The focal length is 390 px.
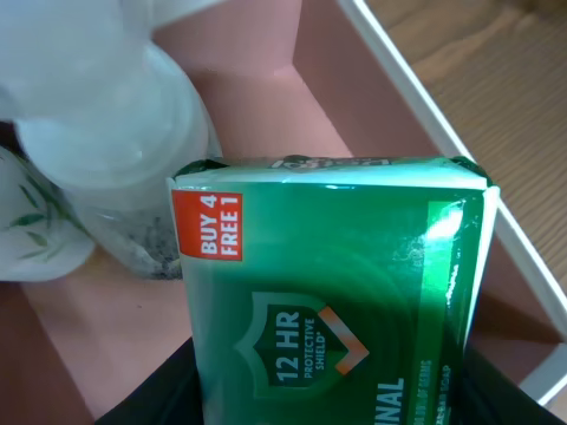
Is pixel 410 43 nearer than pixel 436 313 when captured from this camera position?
No

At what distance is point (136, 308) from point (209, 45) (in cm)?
13.5

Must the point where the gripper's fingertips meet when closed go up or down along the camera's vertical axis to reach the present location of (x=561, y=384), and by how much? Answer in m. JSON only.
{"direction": "down", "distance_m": 0.025}

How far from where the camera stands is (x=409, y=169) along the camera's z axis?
2.40 inches

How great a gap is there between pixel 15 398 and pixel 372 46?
194 mm

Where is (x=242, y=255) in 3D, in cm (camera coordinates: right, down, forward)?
(-0.6, 0.7, 6.3)

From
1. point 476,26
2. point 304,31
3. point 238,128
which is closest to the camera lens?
point 304,31

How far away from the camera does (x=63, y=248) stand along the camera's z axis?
0.15 metres

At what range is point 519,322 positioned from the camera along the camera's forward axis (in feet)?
0.50

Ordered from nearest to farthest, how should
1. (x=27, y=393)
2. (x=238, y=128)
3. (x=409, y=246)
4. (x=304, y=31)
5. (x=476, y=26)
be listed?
(x=409, y=246) → (x=27, y=393) → (x=304, y=31) → (x=238, y=128) → (x=476, y=26)

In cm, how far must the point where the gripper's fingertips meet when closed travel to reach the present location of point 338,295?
3.8

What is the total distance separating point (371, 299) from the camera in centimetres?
6.2

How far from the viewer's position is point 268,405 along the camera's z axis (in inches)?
2.74

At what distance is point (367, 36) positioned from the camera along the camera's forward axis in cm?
14.7

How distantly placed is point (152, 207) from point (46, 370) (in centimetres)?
13.1

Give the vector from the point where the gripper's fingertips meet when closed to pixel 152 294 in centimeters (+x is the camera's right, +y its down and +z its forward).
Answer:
(-7.4, 0.9, 11.0)

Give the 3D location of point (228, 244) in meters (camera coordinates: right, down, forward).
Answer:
(-0.009, 0.005, 0.063)

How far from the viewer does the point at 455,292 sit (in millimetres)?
60

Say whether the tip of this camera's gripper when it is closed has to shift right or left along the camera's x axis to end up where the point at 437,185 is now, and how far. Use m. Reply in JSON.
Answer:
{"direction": "right", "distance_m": 0.017}

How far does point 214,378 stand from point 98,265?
0.16 metres

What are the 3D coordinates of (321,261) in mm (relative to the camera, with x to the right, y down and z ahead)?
(6, 8, 62)

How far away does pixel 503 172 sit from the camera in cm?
23.1

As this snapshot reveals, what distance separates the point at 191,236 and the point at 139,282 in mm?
157

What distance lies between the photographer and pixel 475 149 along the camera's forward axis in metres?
0.23

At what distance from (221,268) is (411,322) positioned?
0.107 ft

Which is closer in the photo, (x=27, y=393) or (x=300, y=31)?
(x=27, y=393)

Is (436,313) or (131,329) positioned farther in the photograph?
(131,329)
